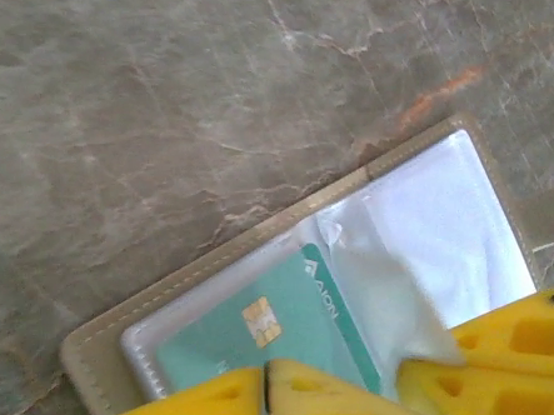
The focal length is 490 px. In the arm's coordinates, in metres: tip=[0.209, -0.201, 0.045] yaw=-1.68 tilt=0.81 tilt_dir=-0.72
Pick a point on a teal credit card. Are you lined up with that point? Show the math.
Teal credit card: at (223, 341)
Going straight down, the gripper lands at: (200, 367)
Error right in the image ≈ 0.006 m
Error up in the image ≈ 0.006 m
Image right, in the arm's axes = (cos(yaw), sin(yaw)) = (cos(-1.68), sin(-1.68)) = (-0.109, -0.994)
Image up, in the arm's axes = (-sin(yaw), cos(yaw)) = (0.994, -0.109)
Move = error right · image right + error up · image up = 0.006 · (-0.109, -0.994) + 0.006 · (0.994, -0.109) = (0.005, -0.007) m
New position = tip + move = (0.209, -0.201) + (0.005, -0.007) = (0.214, -0.208) m
Distance to move = √(0.005² + (-0.007)²) = 0.009 m
Lined up (within 0.02 m)? 0.009 < 0.02, so yes
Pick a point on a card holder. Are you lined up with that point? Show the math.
Card holder: at (91, 360)
Going straight down, the gripper lands at: (200, 367)
Error right in the image ≈ -0.025 m
Error up in the image ≈ 0.002 m
Image right, in the arm's axes = (cos(yaw), sin(yaw)) = (cos(-1.68), sin(-1.68)) = (-0.109, -0.994)
Image up, in the arm's axes = (-sin(yaw), cos(yaw)) = (0.994, -0.109)
Move = error right · image right + error up · image up = -0.025 · (-0.109, -0.994) + 0.002 · (0.994, -0.109) = (0.005, 0.025) m
New position = tip + move = (0.209, -0.201) + (0.005, 0.025) = (0.214, -0.176) m
Distance to move = √(0.005² + 0.025²) = 0.025 m
Lined up (within 0.02 m)? 0.025 ≥ 0.02, so no
